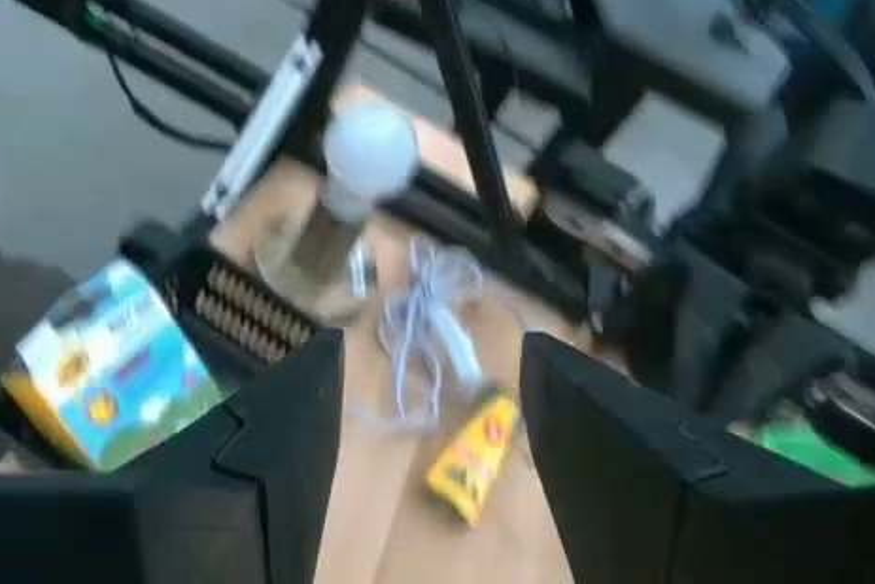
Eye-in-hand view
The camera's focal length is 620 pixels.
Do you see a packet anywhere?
yes

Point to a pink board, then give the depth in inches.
pink board not visible

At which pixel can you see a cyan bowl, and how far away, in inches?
not in this picture

